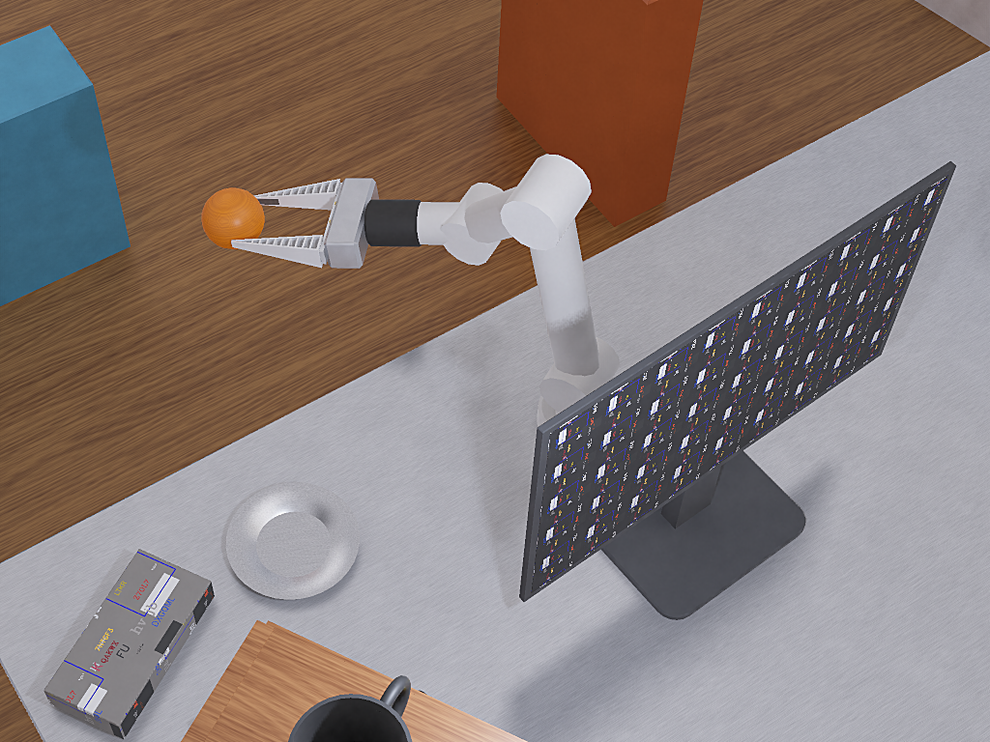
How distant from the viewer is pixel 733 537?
189.0cm

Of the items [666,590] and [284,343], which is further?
[284,343]

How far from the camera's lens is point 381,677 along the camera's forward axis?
125.9cm

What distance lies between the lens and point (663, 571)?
186.2 cm

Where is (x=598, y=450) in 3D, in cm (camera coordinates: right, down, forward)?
(9.8, 7.5, 155.0)

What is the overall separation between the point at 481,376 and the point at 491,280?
110.3cm

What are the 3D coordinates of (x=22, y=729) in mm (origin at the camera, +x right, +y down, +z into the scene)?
(-738, 561, 2567)

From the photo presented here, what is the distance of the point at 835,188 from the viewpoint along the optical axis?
2213 millimetres

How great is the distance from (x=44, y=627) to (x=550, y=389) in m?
0.621

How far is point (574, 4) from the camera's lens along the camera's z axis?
292.1cm

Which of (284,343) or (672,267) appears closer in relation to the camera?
(672,267)

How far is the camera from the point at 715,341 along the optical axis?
1549 millimetres

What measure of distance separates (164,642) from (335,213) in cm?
55.3

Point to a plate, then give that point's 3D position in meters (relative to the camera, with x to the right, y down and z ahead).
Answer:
[292, 540], at (-0.231, 0.193, 1.874)

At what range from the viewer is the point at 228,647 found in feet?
5.906

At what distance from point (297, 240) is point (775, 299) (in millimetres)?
647

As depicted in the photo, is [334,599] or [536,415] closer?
[334,599]

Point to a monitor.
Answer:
(715, 416)

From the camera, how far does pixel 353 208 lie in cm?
198.4
